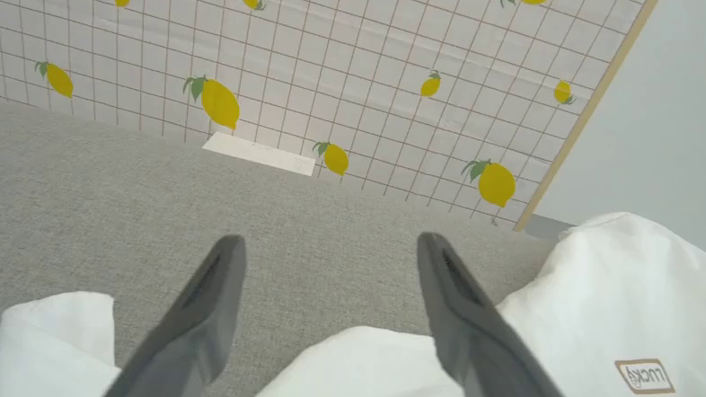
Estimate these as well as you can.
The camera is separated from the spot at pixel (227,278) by 9.8 centimetres.
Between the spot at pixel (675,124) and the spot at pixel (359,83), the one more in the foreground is the spot at pixel (359,83).
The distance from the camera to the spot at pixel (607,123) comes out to 105.4 centimetres.
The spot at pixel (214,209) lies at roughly 31.0 centimetres from the camera.
